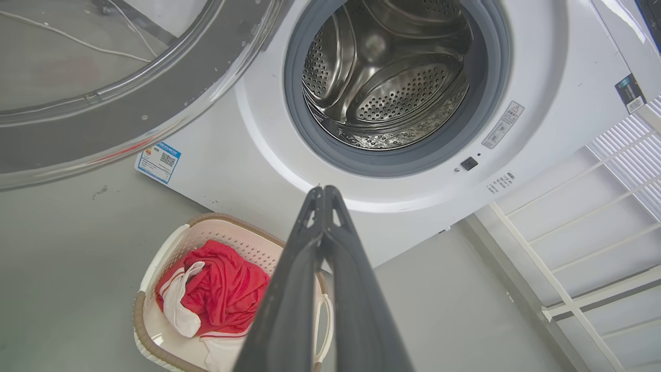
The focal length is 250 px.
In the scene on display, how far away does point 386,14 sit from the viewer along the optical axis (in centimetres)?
65.6

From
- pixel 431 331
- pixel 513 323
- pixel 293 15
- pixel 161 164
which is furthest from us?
pixel 513 323

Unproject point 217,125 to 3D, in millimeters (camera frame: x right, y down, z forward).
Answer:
(-202, -100, 461)

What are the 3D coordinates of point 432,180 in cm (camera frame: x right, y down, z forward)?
(20.7, 0.0, 50.5)

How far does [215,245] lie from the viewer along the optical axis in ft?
1.631

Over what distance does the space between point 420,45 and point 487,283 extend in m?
1.310

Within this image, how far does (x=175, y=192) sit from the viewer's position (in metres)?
0.611

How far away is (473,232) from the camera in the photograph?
1.693 m

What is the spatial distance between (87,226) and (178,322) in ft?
0.878

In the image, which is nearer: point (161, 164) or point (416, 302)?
point (161, 164)

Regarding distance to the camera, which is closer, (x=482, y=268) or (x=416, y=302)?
(x=416, y=302)

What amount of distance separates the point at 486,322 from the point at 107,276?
1.387 meters

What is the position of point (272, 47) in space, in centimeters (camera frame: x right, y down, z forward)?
(-8.7, -20.6, 38.9)

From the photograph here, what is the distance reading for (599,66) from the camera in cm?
33.7

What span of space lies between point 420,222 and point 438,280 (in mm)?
695

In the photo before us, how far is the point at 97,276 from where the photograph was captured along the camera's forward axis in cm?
42.9

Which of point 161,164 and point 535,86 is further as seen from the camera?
point 161,164

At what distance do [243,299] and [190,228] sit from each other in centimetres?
17.1

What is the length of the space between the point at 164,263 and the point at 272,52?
14.51 inches

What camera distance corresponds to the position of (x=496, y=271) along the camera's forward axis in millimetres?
1512

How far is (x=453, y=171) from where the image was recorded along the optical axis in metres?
0.489

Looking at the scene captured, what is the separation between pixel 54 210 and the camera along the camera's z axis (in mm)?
446

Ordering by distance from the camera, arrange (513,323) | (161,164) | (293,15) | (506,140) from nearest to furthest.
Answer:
1. (293,15)
2. (506,140)
3. (161,164)
4. (513,323)
